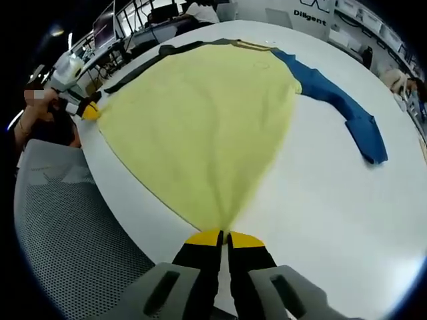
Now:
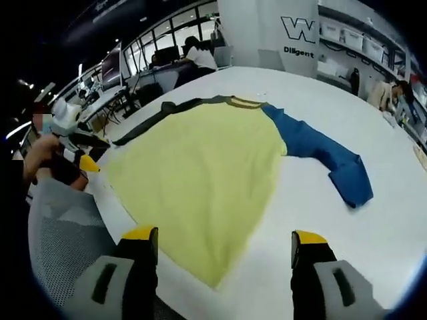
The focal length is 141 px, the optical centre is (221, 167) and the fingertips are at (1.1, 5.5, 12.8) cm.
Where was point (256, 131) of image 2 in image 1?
[266, 70]
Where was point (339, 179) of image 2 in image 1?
[356, 130]
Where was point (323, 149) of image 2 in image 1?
[338, 95]
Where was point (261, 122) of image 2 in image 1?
[271, 62]
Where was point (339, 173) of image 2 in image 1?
[356, 124]
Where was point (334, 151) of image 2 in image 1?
[350, 101]
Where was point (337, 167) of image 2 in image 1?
[353, 116]
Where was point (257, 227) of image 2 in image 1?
[272, 165]
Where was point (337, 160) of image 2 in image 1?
[353, 110]
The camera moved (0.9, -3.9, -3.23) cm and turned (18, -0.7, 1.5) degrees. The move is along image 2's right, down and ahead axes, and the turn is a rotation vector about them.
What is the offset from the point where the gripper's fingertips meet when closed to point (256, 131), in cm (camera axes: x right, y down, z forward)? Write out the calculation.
Same point in image 1: (266, 70)
Lens distortion: too large to triangulate
Depth by eye ≈ 29.1 cm
Right of the camera ≈ 7.6 cm
Down from the camera ≈ -7.7 cm
Offset = (right, down, depth) - fingertips = (7.6, -7.7, 29.1) - (1.1, 5.5, 12.8) = (6.5, -13.2, 16.3) cm
If I closed now, would that point be between the fingertips? no
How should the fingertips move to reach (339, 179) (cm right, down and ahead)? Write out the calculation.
Same point in image 1: (356, 130)
Lens distortion: too large to triangulate
Depth by eye ≈ 18.6 cm
Right of the camera ≈ 21.2 cm
Down from the camera ≈ 2.1 cm
Offset = (right, down, depth) - fingertips = (21.2, 2.1, 18.6) - (1.1, 5.5, 12.8) = (20.1, -3.4, 5.8) cm
If I closed now, would that point be between the fingertips? no
